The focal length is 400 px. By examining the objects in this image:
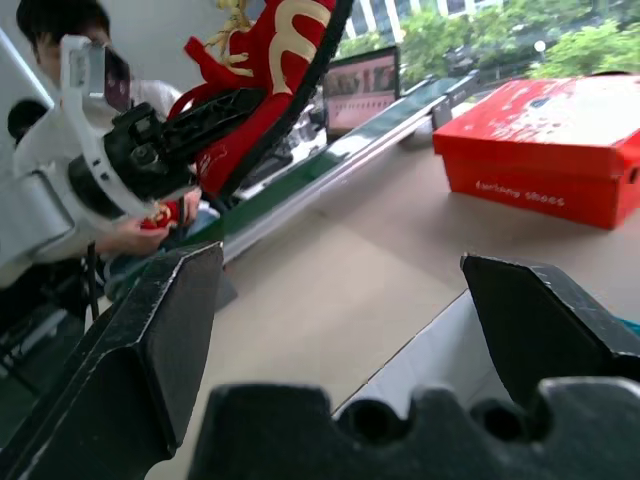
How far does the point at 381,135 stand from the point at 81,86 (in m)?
0.42

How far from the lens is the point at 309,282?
18.61 inches

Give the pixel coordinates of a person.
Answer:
(48, 58)

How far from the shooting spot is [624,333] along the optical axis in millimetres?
62

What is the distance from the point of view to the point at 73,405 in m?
0.05

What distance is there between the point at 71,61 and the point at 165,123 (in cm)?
7.0

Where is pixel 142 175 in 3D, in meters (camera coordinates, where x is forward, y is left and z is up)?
(0.233, 0.102, 0.037)

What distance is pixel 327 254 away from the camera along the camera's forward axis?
1.663ft

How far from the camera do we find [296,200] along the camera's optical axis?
20.20 inches

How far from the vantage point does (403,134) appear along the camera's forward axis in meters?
0.60

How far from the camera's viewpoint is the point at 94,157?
0.23 m

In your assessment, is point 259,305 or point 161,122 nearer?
point 161,122

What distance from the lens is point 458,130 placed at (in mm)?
462

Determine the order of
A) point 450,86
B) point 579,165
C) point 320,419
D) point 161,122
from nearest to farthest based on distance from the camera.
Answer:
1. point 320,419
2. point 161,122
3. point 579,165
4. point 450,86

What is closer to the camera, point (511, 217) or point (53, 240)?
point (53, 240)

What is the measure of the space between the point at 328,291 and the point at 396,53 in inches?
23.41

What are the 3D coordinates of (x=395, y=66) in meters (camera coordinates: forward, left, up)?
(0.825, -0.166, 0.360)

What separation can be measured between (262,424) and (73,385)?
29mm
